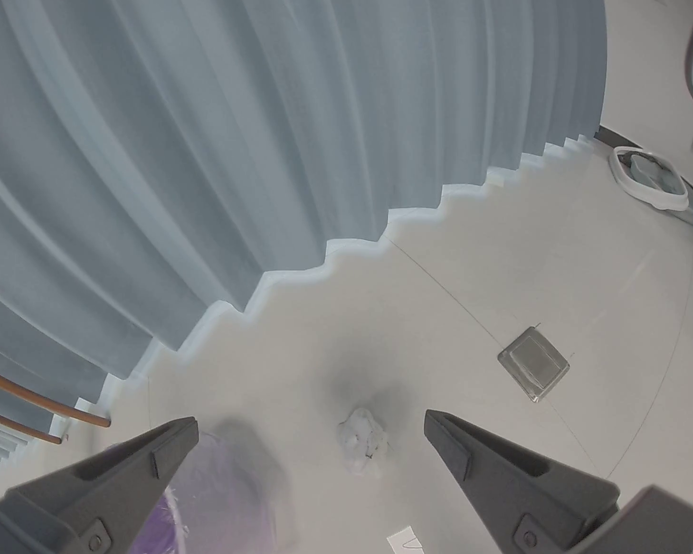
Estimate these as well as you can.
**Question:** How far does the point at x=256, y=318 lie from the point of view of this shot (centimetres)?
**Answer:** 59.5

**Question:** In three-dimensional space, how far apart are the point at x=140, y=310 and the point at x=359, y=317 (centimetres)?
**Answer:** 49.9

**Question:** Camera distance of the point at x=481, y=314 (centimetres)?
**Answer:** 49.1

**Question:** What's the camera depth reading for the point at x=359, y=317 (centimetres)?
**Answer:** 54.3

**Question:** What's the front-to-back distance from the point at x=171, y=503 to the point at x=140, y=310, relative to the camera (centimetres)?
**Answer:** 28.0

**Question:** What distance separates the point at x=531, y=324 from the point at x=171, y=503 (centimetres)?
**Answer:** 65.7

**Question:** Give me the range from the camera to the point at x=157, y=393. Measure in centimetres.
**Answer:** 48.6

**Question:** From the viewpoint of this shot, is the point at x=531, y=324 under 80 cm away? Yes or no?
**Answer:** yes

